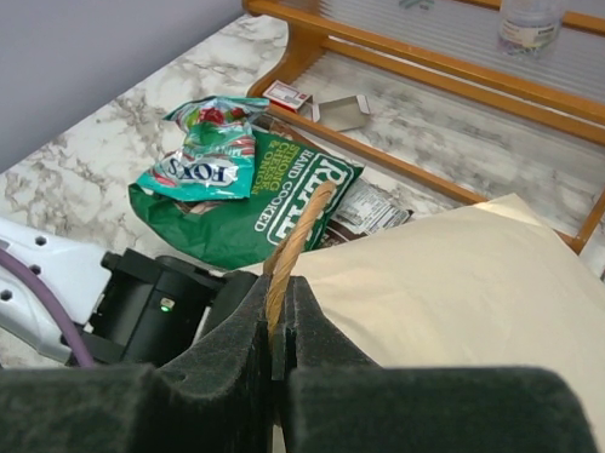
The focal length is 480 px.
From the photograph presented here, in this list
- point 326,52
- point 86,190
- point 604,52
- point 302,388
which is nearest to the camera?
point 302,388

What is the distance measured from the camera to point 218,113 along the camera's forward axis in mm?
552

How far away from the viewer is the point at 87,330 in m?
0.26

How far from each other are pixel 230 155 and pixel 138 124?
299 millimetres

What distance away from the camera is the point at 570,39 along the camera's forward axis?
48.3 centimetres

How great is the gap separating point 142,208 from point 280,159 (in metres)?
0.16

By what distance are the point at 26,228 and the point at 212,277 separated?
0.11m

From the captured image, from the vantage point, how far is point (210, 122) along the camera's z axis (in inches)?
21.56

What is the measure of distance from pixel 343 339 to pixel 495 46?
1.620 feet

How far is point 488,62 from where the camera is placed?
48.5 centimetres

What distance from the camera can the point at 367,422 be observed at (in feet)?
0.10

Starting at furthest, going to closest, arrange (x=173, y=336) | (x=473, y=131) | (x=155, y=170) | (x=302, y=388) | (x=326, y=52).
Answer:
(x=326, y=52) > (x=473, y=131) > (x=155, y=170) > (x=173, y=336) > (x=302, y=388)

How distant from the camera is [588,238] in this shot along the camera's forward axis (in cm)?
48.2

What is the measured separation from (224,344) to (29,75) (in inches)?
32.23

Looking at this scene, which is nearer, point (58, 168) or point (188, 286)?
point (188, 286)

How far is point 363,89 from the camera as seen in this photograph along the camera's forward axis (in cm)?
72.7

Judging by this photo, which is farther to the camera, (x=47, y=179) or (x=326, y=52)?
(x=326, y=52)

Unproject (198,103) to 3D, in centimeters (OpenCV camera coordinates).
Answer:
(-12.2, -14.4, 55.8)

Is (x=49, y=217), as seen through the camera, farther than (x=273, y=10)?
Yes

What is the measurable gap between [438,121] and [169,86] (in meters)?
0.46

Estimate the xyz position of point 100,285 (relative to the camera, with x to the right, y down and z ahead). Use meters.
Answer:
(-0.114, 0.033, 0.269)

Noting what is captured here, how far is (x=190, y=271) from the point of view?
30.1 centimetres

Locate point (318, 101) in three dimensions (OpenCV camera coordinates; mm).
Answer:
(24, -192, 729)
